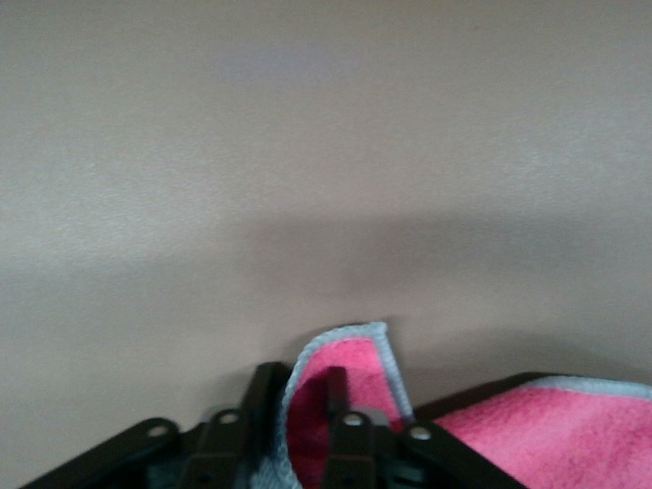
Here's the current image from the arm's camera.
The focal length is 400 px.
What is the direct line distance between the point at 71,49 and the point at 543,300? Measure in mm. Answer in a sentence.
The vector from the point at 71,49 to the point at 543,300 has a length of 212 mm.

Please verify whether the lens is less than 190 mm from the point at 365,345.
yes

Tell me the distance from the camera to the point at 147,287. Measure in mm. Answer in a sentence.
The camera depth at the point at 147,287 is 158 mm.

